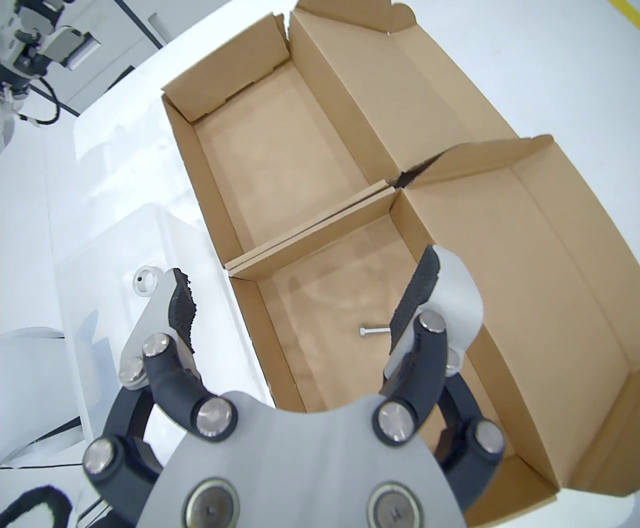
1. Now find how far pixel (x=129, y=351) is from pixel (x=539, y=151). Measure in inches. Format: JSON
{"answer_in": 18.4}
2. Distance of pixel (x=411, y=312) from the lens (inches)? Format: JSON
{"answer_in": 3.5}
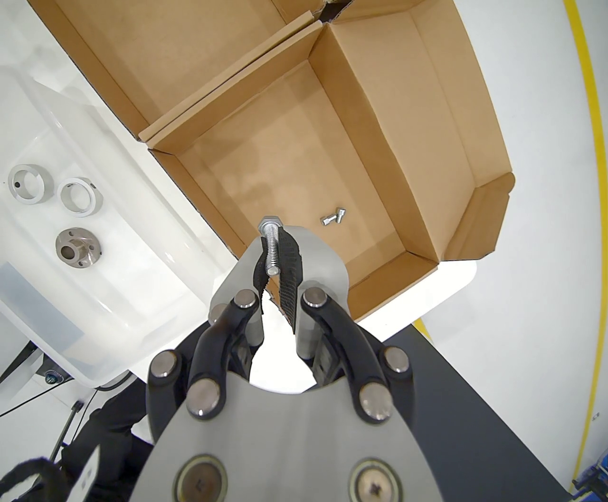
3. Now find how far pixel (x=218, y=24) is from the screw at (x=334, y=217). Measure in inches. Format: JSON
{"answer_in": 10.6}
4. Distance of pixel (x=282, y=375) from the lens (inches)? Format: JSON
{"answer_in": 16.1}
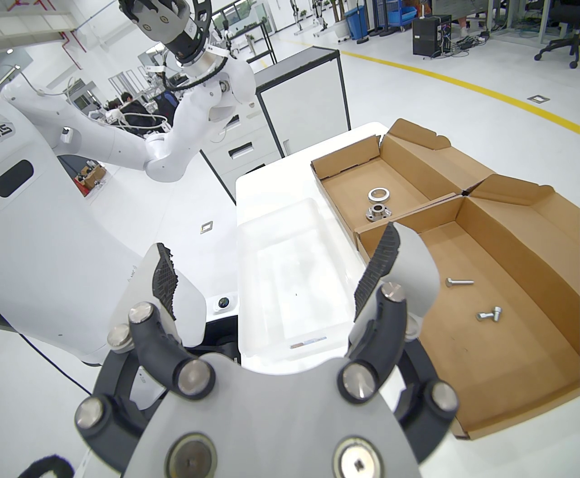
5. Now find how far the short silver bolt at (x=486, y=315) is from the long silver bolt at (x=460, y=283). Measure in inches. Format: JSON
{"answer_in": 2.4}
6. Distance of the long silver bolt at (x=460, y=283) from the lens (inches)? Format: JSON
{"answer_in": 13.8}
